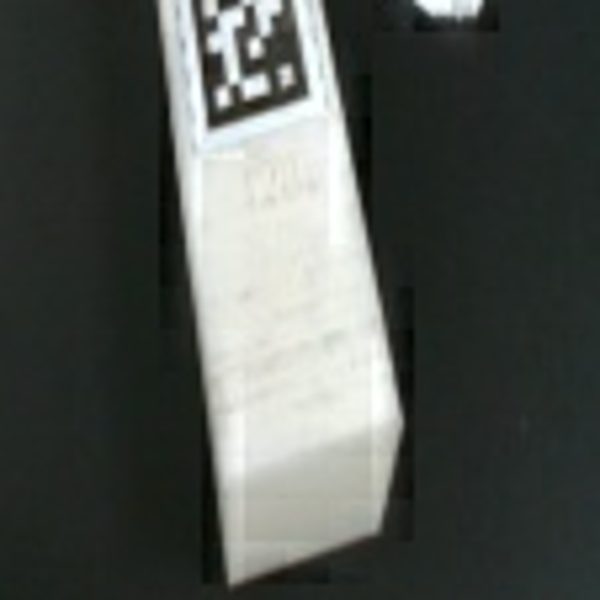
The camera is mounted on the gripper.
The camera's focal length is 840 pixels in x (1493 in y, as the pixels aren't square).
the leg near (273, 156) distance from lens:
0.153 m.
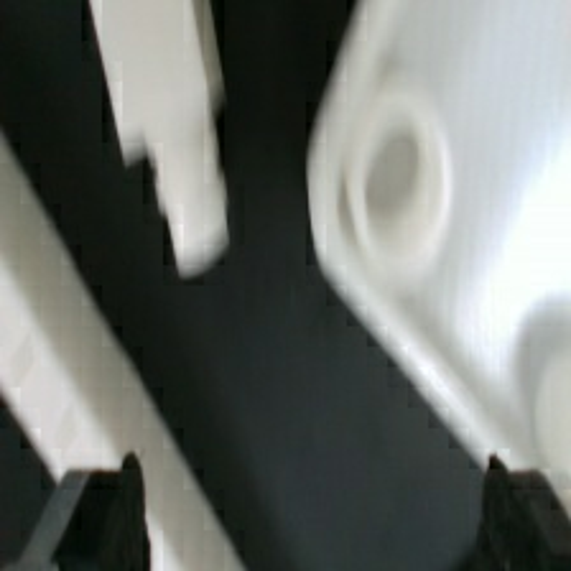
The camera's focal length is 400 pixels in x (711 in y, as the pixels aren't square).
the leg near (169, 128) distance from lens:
0.160 m.
